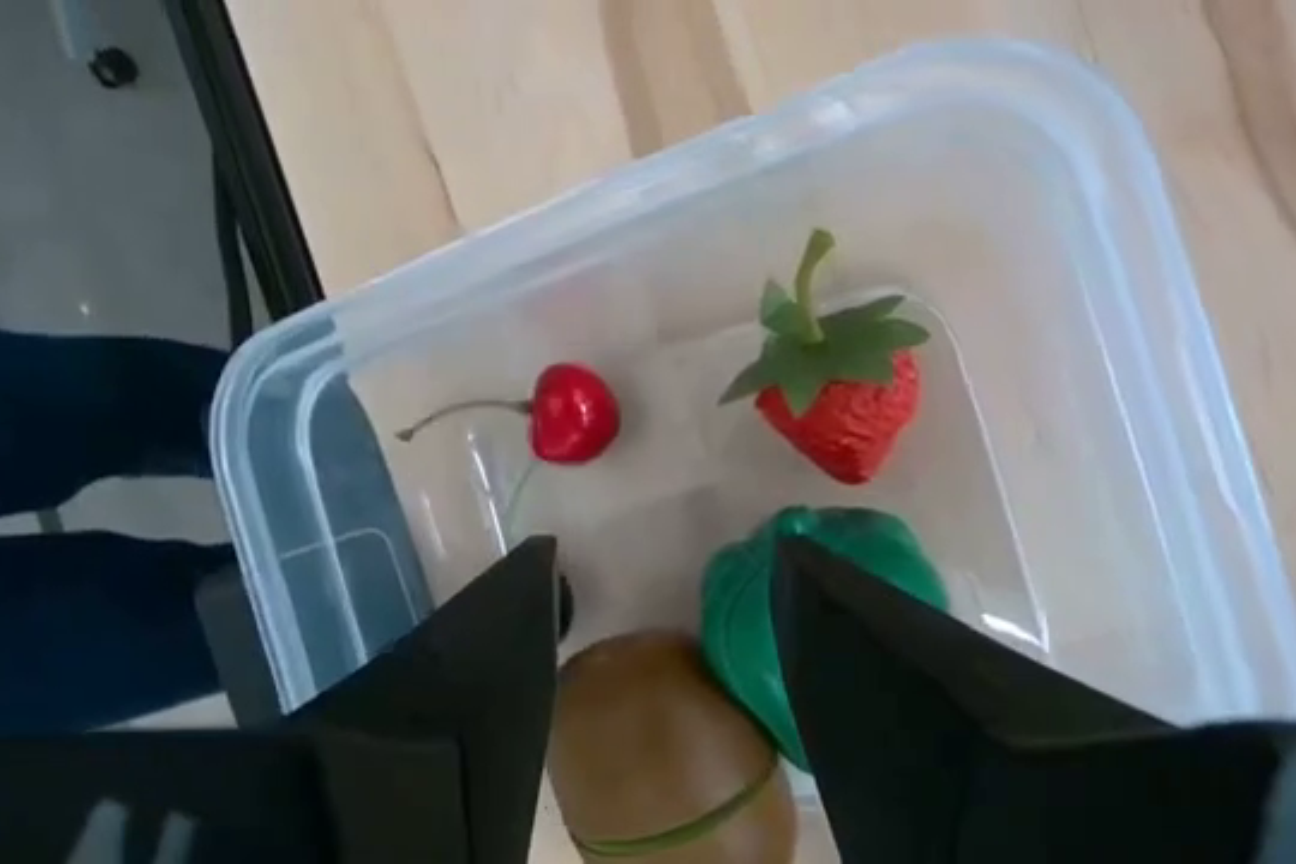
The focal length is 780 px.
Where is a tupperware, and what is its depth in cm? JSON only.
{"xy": [1162, 361], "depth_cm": 9.9}
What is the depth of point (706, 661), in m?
0.162
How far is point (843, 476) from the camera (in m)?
0.163
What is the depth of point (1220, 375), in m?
0.097
